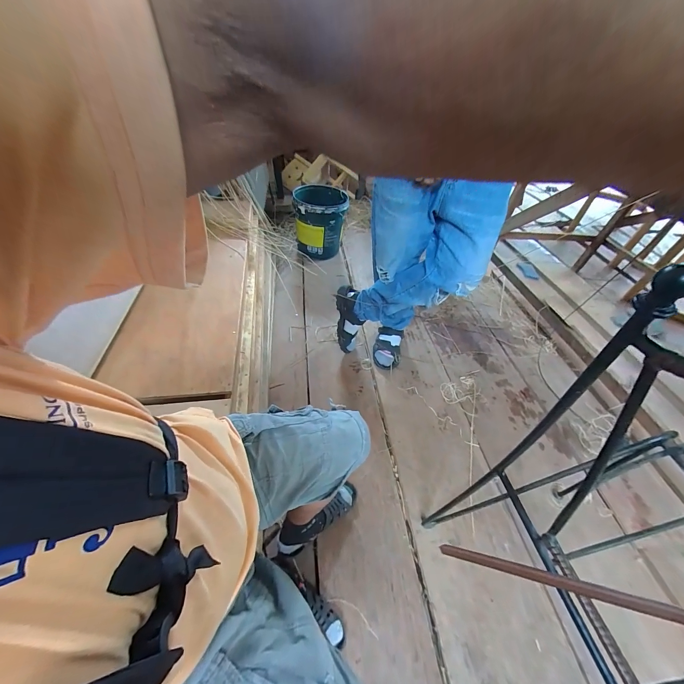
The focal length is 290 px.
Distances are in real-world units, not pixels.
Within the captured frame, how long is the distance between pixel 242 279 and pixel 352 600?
978 millimetres

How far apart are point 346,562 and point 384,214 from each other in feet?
3.121

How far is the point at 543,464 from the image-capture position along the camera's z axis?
98.8cm

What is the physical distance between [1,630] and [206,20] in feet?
0.821

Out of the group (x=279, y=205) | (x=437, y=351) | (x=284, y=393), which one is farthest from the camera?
(x=279, y=205)

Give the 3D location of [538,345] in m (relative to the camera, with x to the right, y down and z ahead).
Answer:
(0.913, 0.018, 1.355)

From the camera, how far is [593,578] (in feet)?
2.571

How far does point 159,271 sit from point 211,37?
0.104 metres

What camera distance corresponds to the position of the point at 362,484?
885mm

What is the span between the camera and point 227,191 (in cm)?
133.6

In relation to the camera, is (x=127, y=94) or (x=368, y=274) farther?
(x=368, y=274)

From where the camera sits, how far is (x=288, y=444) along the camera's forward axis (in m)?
0.515

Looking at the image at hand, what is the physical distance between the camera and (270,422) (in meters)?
0.529

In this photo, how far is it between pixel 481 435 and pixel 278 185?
2.534 metres

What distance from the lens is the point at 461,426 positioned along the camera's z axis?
105.1 centimetres

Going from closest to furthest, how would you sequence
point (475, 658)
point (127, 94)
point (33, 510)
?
point (127, 94) → point (33, 510) → point (475, 658)

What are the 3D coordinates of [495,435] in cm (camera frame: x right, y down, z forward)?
(55.3, 33.6, 105.2)

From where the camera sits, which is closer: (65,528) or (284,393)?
(65,528)

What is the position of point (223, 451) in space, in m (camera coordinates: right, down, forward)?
(-0.156, 0.144, 0.384)

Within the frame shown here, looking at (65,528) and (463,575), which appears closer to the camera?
(65,528)

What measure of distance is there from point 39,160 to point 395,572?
3.143ft

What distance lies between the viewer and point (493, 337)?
4.610 ft

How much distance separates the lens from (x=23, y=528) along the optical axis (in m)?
0.142
